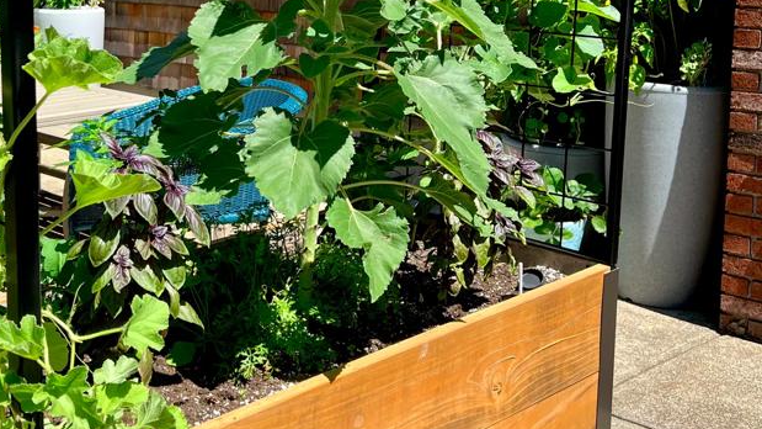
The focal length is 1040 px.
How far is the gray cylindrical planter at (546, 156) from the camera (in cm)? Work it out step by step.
Endpoints: (505, 147), (603, 162)
Real size ~ 32.7 cm
Apparent size = sqrt((603 - 505)**2 + (162 - 147)**2) = 99 px
Depth = focal length * real size / apparent size = 1040 * 32.7 / 99 = 343.5 cm
